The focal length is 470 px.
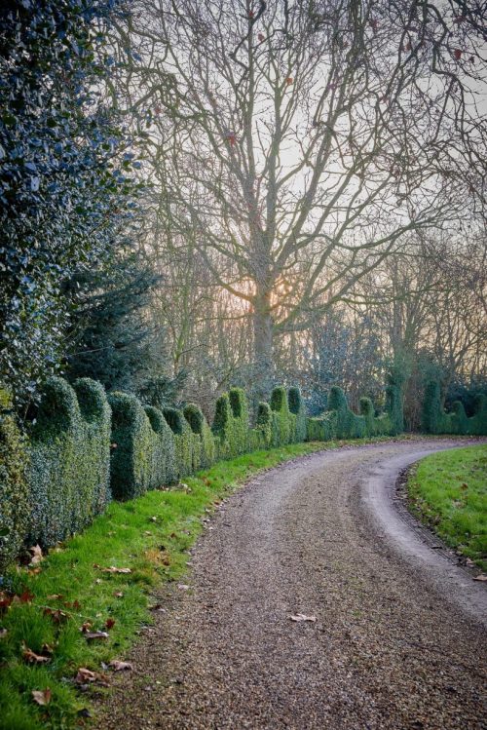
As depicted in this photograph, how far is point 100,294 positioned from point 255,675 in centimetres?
848

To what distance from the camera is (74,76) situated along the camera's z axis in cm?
439

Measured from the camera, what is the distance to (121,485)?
795 centimetres

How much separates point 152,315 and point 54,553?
14500 mm

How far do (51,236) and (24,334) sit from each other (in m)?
1.16

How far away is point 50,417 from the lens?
6059 mm

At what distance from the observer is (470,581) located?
5.40m

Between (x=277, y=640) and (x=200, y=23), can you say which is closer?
(x=277, y=640)

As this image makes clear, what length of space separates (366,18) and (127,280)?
22.8ft

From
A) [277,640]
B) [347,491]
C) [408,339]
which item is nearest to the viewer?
[277,640]

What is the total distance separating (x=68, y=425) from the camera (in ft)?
20.1

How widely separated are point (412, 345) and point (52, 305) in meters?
29.7

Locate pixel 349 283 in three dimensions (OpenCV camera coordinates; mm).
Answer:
(3934, -3045, 17656)

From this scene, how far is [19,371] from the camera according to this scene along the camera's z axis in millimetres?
5559

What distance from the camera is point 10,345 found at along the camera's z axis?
479 cm

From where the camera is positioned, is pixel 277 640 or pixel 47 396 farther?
pixel 47 396

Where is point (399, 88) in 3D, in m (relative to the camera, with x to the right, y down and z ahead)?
(1.59, -2.82, 4.83)

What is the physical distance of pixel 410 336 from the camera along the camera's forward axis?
31.4m

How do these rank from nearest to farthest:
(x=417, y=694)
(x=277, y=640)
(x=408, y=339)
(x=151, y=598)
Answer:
1. (x=417, y=694)
2. (x=277, y=640)
3. (x=151, y=598)
4. (x=408, y=339)

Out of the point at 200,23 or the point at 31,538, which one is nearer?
the point at 31,538

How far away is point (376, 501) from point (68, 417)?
20.4 ft

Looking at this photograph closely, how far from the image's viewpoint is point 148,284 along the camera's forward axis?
34.6 ft

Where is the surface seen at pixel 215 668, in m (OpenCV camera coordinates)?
(-0.21, 2.24, 3.51)
